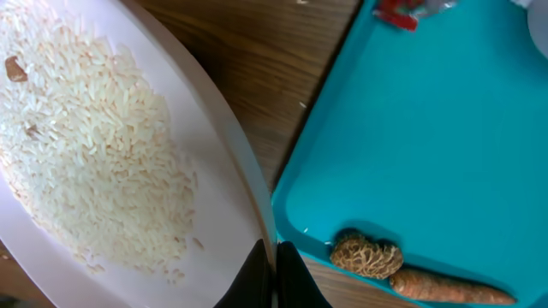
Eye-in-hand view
0.8 inches: is the brown chunk wider than that? Return a boolean. -> true
From this vantage point, how far off is the brown chunk? Roughly is fine. -> 10 inches
